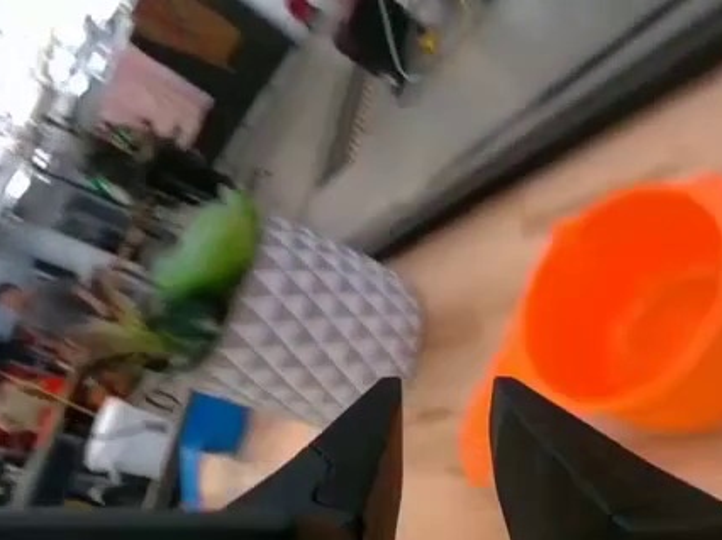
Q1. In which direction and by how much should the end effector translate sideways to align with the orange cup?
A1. right by 9.9 cm

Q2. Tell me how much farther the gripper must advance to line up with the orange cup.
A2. 12.2 cm

